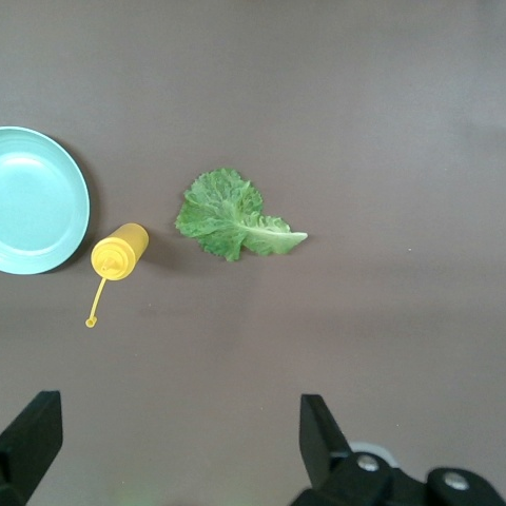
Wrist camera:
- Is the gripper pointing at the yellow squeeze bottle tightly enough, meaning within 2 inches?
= no
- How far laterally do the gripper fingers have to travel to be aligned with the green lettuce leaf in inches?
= right 1.9
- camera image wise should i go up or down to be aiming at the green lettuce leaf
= up
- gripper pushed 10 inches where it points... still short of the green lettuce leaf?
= yes
